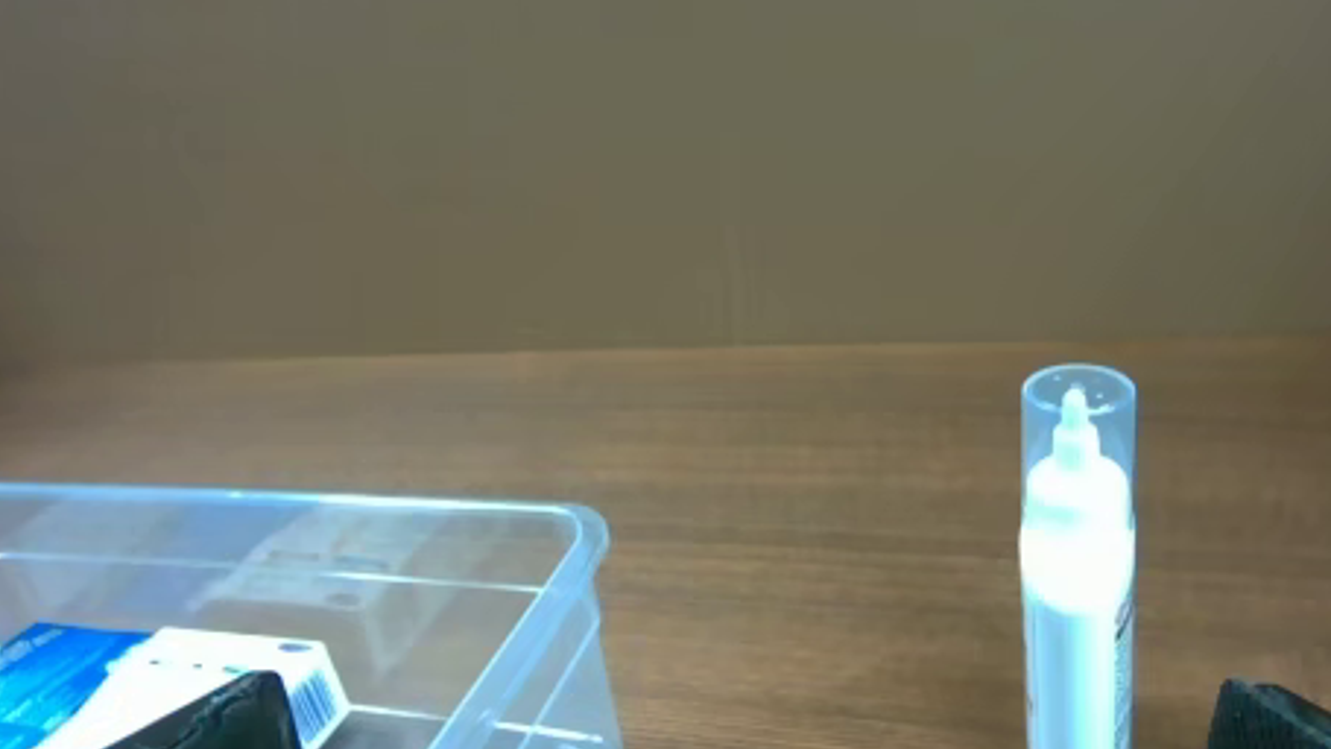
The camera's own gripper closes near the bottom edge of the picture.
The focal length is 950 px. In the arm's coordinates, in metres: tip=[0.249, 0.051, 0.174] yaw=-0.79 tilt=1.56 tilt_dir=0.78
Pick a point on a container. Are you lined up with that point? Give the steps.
Container: pixel (440, 592)
Where the gripper would land, going straight down: below the picture
Gap right in the picture ≈ -0.139 m
Gap up in the picture ≈ 0.201 m
Picture right, in the arm's axes = (cos(yaw), sin(yaw)) = (cos(-0.79), sin(-0.79)) = (0.704, -0.710)
Picture up, in the arm's axes = (-sin(yaw), cos(yaw)) = (0.710, 0.704)
Move = gap right × picture right + gap up × picture up = -0.139 × (0.704, -0.710) + 0.201 × (0.710, 0.704) = (0.045, 0.240) m
New position = tip + move = (0.249, 0.051) + (0.045, 0.240) = (0.294, 0.291) m
Length of the move = √(0.045² + 0.240²) = 0.244 m
Lined up (within 0.02 m)? 0.244 ≥ 0.02, so no
